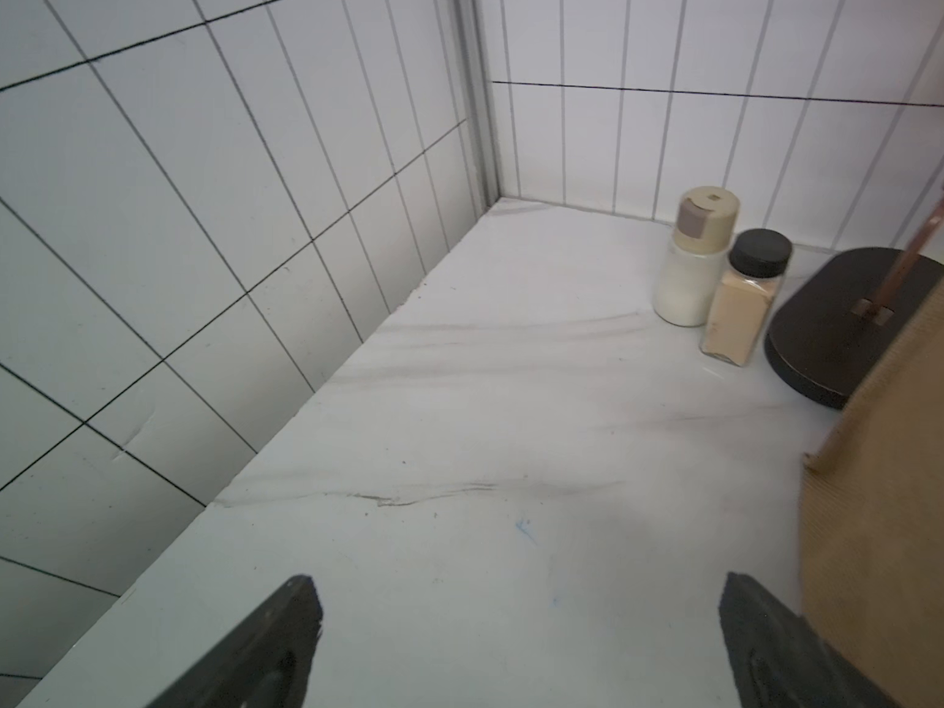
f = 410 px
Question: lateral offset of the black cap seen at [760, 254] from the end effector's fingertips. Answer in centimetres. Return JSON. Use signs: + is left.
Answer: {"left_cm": -18.6}

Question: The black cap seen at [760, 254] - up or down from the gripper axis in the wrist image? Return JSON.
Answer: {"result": "up"}

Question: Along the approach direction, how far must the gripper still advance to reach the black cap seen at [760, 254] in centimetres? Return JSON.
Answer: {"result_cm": 24.4}

